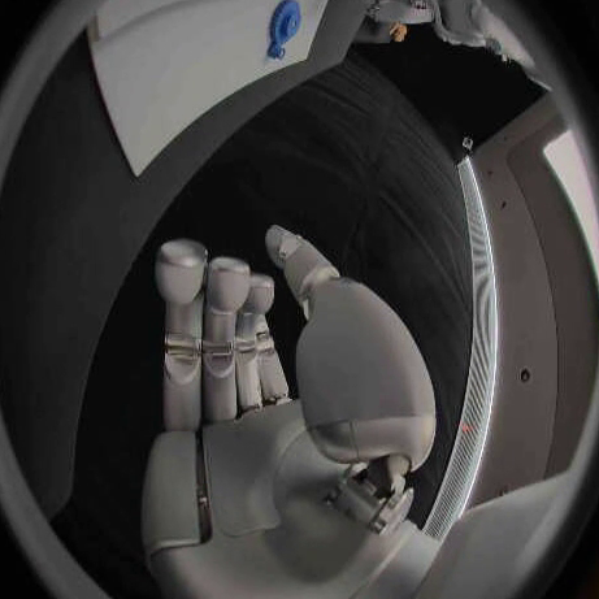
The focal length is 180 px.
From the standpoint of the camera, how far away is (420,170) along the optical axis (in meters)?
1.122

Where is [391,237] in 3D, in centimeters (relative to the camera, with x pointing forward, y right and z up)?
(90.9, 53.4, 28.7)

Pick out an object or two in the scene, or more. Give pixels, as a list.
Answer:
- board (179, 82)

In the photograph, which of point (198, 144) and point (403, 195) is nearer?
point (198, 144)

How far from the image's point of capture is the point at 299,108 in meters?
0.729

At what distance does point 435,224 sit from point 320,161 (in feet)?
3.573

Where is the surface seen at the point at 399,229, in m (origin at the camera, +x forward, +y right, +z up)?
(0.943, 0.615, 0.343)

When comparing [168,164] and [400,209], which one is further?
[400,209]

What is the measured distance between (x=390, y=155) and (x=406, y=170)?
0.555 feet

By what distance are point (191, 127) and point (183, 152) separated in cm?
2.6

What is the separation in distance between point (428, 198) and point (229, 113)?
1556 mm

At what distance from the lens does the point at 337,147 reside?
0.793 metres

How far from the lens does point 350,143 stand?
0.834 m

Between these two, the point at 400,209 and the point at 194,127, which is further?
the point at 400,209

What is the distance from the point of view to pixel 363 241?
0.816 meters

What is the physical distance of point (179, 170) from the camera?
162mm

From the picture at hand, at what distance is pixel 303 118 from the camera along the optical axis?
2.397 ft

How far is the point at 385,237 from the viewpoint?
2.906ft
